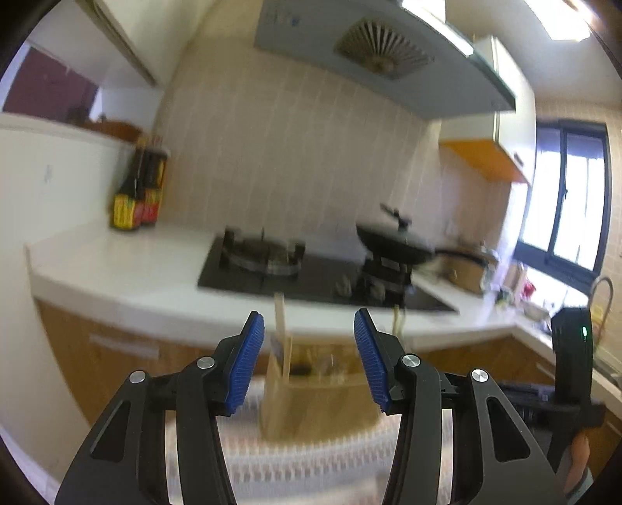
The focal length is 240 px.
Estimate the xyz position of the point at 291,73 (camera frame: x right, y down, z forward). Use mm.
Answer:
(-76, -715, 723)

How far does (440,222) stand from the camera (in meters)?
1.143

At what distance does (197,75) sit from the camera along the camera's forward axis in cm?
62.3

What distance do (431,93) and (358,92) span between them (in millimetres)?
313

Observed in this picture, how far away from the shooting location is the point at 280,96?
749 millimetres

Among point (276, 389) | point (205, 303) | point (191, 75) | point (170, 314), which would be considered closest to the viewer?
point (276, 389)

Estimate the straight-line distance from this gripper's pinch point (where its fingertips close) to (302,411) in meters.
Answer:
0.172

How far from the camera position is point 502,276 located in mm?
1088

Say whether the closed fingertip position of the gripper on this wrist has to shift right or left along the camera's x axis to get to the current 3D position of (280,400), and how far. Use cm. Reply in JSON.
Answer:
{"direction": "left", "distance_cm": 3.2}

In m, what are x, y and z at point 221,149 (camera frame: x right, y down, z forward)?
(-0.322, -0.388, 0.754)

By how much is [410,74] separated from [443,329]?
0.877 m

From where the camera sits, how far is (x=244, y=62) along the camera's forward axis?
0.658 meters

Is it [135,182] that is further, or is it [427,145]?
[427,145]

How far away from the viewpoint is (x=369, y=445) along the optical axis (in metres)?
0.269

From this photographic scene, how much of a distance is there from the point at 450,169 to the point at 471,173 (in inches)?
7.99

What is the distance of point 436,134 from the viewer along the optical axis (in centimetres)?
97.8

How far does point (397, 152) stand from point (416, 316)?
0.757 metres

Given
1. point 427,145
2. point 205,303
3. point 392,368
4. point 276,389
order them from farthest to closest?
point 427,145 > point 205,303 > point 276,389 > point 392,368

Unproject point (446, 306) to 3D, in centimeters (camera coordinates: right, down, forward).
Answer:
(42.9, 15.7, 66.2)

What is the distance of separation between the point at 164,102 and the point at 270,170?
51.5cm

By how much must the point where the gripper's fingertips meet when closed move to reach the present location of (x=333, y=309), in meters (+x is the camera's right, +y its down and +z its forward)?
(0.044, 0.067, 0.328)

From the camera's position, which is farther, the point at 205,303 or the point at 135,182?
the point at 135,182

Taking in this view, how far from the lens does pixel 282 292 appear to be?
1.552 feet

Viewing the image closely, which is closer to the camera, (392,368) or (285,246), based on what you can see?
(392,368)

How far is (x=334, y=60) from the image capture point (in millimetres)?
702

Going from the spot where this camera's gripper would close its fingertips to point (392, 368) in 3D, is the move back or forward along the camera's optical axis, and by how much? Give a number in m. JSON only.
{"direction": "back", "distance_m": 0.049}

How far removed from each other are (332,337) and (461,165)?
4.110 ft
